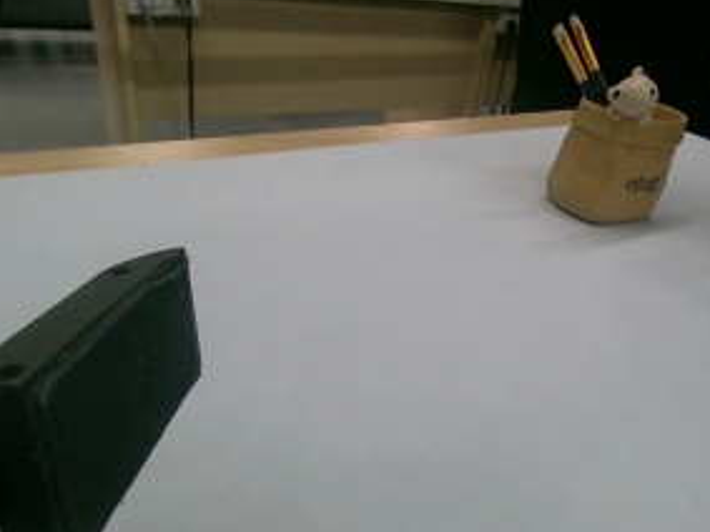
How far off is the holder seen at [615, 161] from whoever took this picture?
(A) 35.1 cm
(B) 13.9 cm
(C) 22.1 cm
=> A
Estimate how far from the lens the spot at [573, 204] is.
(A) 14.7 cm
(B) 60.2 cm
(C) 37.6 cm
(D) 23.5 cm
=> C
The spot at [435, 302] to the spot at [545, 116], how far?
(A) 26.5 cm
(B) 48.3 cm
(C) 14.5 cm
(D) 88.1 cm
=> B
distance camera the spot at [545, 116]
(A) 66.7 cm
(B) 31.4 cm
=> A
